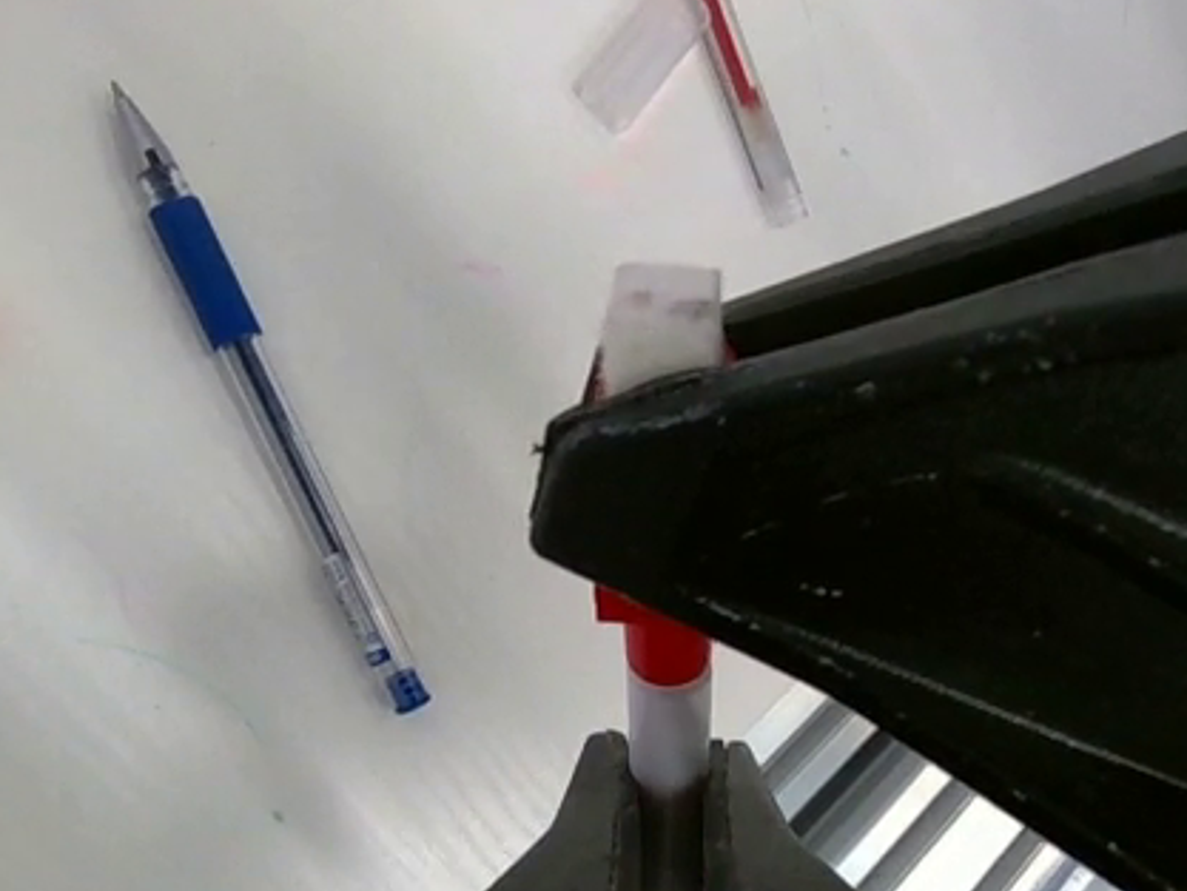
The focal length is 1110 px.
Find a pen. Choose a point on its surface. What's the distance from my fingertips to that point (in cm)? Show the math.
Where the fingertips would meet: pixel (687, 758), depth ≈ 14.9 cm
Pen: pixel (175, 212), depth ≈ 21.7 cm
Ahead = object depth − fingertip depth = 21.7 − 14.9 = 6.8 cm
Right of the fingertips ≈ -10.2 cm
Down from the fingertips ≈ -9.9 cm
Distance = √(ahead² + right² + down²) = √(6.8² + (-10.2)² + (-9.9)²) = 15.8 cm
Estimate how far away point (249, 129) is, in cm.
23.1
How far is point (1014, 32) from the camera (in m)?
0.340
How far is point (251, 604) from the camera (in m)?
0.228
